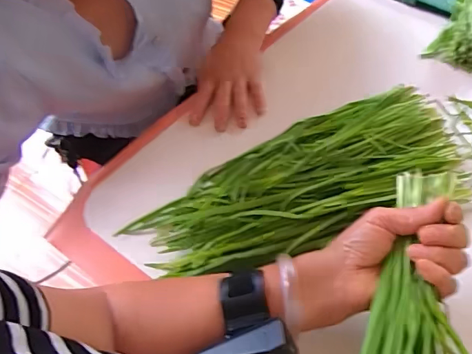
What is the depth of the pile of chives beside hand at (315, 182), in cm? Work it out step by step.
Edge pixels: (117, 234), (445, 129)
Actual size ~ 36.0 cm
Size in pixels = sqrt((445 - 117)**2 + (234 - 129)**2) = 344 px
Focal length ~ 440 px
Depth = focal length * actual size / size in pixels = 440 * 36.0 / 344 = 46.0 cm
